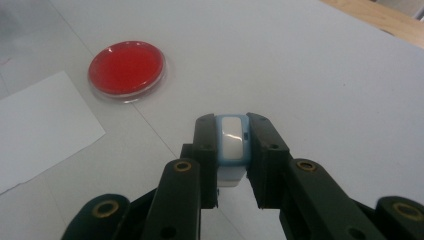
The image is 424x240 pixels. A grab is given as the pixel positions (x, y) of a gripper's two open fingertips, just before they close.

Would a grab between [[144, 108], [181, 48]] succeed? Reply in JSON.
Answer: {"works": false, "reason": "slips"}

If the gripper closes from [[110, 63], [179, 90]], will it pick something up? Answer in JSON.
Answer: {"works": false, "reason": "finger_hits_object"}

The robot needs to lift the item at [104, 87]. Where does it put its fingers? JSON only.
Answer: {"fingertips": [[87, 88], [169, 59]]}

